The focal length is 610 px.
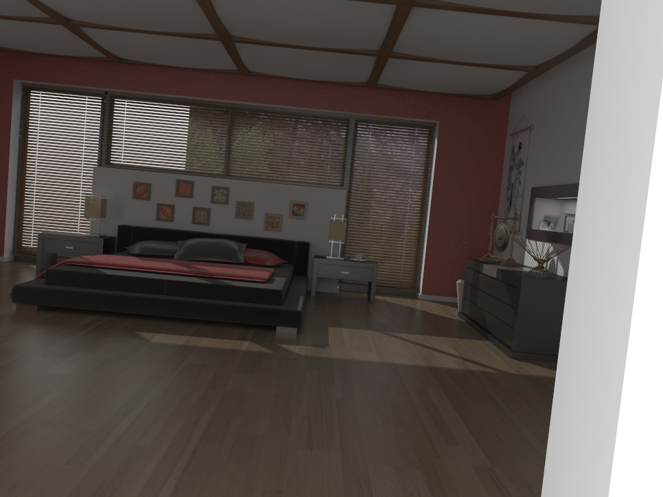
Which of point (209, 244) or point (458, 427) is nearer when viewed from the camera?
point (458, 427)

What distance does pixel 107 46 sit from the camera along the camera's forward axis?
598 cm

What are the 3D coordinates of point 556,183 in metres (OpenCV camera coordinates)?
(2.01, -0.58, 5.46)

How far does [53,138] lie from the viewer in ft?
23.7

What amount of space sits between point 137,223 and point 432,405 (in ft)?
15.8

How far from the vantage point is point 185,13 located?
4623mm

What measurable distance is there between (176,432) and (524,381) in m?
2.32

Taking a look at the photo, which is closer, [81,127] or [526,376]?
[526,376]

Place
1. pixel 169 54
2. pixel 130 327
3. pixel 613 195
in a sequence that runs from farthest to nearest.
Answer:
1. pixel 169 54
2. pixel 130 327
3. pixel 613 195

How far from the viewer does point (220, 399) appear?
299cm

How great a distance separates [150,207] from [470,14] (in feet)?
14.1

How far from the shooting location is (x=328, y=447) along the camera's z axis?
2.52m

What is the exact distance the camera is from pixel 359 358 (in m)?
4.07

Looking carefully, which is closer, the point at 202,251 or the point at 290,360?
the point at 290,360

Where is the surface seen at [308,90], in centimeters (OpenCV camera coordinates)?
(-27, -183, 702)

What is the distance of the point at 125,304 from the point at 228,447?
2.47 meters

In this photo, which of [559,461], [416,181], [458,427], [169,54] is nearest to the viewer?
[559,461]

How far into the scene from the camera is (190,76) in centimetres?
698

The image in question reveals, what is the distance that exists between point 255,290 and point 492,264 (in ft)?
7.37

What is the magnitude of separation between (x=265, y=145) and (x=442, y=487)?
553 centimetres

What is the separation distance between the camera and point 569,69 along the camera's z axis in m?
5.41

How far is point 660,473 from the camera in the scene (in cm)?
76

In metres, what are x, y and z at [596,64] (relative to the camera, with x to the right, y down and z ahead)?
(0.40, -0.28, 0.91)
